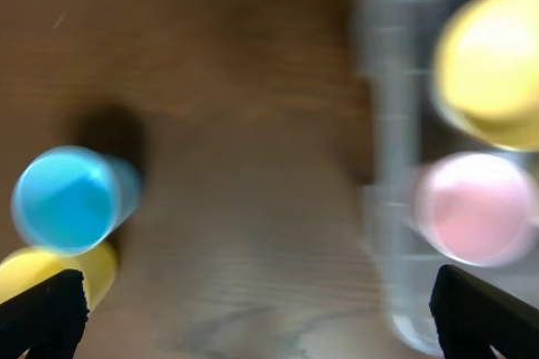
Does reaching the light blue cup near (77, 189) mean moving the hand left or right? left
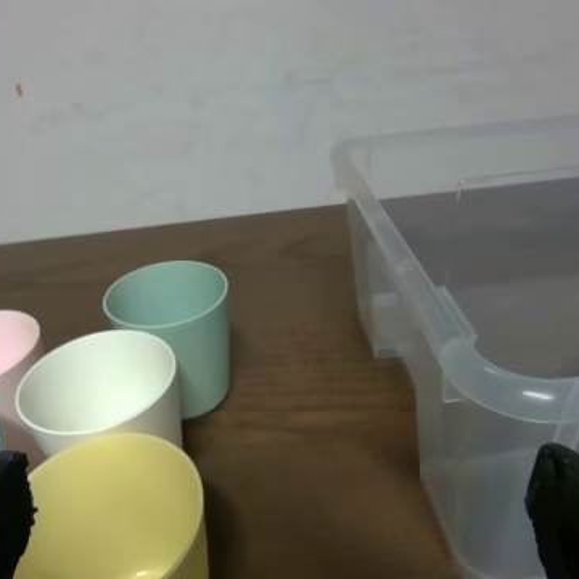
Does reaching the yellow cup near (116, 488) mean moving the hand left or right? left
